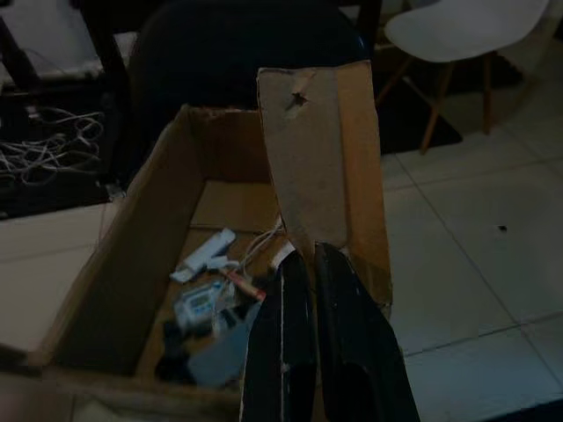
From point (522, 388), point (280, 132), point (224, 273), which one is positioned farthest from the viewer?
point (522, 388)

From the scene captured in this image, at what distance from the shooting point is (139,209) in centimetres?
47.5

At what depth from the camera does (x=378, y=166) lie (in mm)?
126

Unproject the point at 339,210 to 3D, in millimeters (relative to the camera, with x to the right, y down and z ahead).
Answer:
(19, 2, 125)

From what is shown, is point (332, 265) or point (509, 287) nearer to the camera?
point (332, 265)

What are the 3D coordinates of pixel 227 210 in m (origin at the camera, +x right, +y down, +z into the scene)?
(-0.106, 0.008, 0.678)

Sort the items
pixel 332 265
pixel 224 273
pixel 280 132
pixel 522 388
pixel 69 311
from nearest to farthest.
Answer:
pixel 332 265 < pixel 280 132 < pixel 69 311 < pixel 224 273 < pixel 522 388

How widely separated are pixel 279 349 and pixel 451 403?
93.1 cm

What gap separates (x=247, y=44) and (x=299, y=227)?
55.0 cm

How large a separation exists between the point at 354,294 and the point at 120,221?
1.368 feet

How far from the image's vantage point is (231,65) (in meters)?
0.60

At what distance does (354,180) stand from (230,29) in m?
0.56

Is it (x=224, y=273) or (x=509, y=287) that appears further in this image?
(x=509, y=287)

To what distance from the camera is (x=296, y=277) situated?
0.295ft

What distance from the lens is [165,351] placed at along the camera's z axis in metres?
0.47

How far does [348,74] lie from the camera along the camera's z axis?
0.415 feet

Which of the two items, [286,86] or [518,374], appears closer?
[286,86]

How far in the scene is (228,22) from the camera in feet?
1.93

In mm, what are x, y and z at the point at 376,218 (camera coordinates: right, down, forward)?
(32, 4, 124)

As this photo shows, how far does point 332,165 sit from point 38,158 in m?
1.61

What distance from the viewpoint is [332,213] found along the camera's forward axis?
0.12 m

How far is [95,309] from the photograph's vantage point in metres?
0.39
